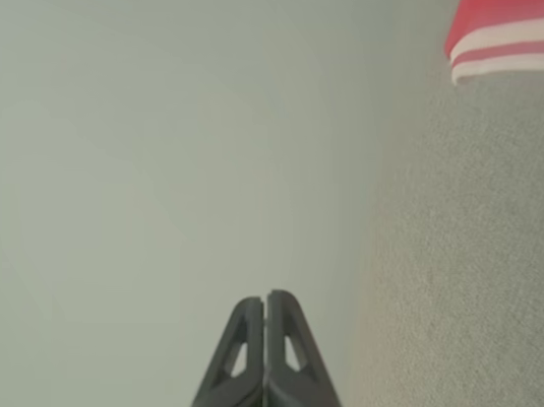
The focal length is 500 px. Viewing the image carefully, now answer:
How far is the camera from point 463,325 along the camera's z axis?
26.1 centimetres

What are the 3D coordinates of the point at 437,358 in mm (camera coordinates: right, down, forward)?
(97, 91, 287)

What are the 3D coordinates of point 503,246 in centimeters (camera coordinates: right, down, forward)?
(10.6, 2.0, 23.2)

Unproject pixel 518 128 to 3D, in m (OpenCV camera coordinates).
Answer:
(0.109, -0.033, 0.229)

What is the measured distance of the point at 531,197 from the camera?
0.216 metres

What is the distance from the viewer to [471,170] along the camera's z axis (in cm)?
26.6

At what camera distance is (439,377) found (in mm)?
283

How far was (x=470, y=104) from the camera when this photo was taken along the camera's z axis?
0.892 ft

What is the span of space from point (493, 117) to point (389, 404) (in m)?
0.224

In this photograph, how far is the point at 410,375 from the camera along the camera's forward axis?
1.073ft

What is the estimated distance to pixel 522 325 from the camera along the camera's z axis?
0.699ft

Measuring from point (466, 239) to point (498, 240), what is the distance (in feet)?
0.102

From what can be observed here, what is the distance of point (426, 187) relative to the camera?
0.321m

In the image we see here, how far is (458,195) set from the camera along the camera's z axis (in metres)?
0.277
